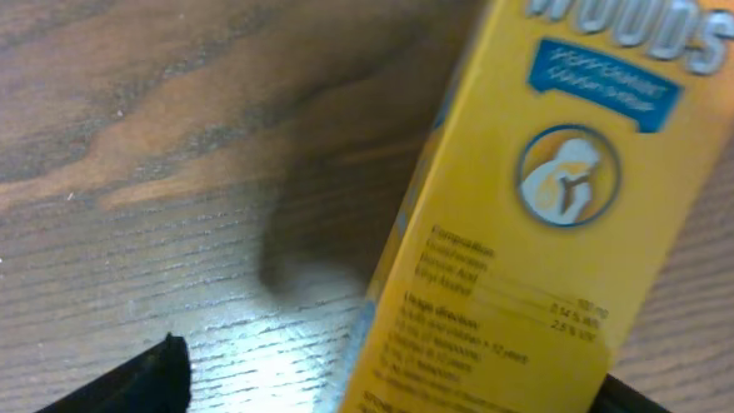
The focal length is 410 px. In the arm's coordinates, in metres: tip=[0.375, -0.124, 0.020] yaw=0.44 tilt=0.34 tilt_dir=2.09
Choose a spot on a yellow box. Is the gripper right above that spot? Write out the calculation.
Yellow box: at (599, 91)
Where the gripper would land: (364, 328)
Gap right in the picture ≈ 0.040 m
Gap up in the picture ≈ 0.060 m
Picture right, in the arm's axes = (cos(yaw), sin(yaw)) = (cos(0.44), sin(0.44)) = (0.905, 0.426)
Picture up, in the arm's axes = (-sin(yaw), cos(yaw)) = (-0.426, 0.905)
Move = gap right × picture right + gap up × picture up = 0.040 × (0.905, 0.426) + 0.060 × (-0.426, 0.905) = (0.011, 0.071) m
New position = tip + move = (0.375, -0.124) + (0.011, 0.071) = (0.386, -0.053) m
Distance to move = √(0.011² + 0.071²) = 0.072 m
Lined up (within 0.02 m)? 0.072 ≥ 0.02, so no
